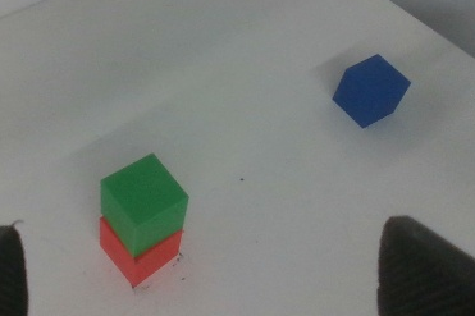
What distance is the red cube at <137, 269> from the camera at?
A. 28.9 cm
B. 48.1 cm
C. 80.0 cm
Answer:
B
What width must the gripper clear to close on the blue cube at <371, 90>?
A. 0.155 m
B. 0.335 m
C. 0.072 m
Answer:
C
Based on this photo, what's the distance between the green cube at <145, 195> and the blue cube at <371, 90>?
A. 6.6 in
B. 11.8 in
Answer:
B
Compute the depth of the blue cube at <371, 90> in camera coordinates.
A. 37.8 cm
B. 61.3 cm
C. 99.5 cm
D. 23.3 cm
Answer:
B
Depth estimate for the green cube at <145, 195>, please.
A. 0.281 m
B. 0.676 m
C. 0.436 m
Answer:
C
